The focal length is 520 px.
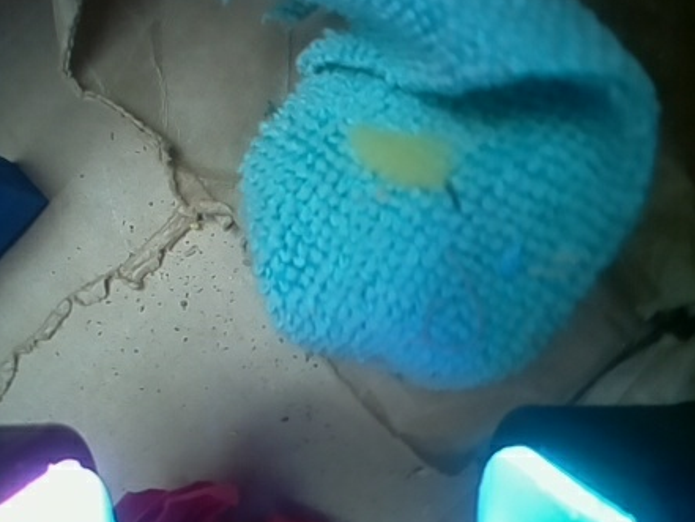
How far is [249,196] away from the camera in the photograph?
7.2 cm

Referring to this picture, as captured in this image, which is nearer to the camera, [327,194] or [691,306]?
[327,194]

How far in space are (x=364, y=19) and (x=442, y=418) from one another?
75 millimetres

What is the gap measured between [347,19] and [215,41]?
0.160ft

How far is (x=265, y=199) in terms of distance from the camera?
70mm

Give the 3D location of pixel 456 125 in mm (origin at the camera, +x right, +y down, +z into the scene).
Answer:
(13, -17, 66)

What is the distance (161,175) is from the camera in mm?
115

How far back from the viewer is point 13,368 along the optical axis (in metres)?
0.109

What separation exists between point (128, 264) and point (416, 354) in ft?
0.236

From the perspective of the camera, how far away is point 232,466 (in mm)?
109

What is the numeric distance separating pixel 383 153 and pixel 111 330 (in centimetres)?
7.8

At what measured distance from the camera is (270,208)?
2.73 inches

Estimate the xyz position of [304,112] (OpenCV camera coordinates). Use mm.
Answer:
(-6, -21, 74)

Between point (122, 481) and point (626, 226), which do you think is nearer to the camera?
point (626, 226)

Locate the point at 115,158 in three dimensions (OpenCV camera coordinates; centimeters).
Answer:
(-5.3, -2.4, 11.5)

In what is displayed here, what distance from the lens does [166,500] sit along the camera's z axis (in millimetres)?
84

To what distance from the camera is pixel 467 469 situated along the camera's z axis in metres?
0.107

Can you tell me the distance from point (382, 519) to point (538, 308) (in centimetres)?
6.7

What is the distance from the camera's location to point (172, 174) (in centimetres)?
10.7

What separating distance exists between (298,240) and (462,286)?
0.021 m

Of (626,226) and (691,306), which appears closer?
(626,226)
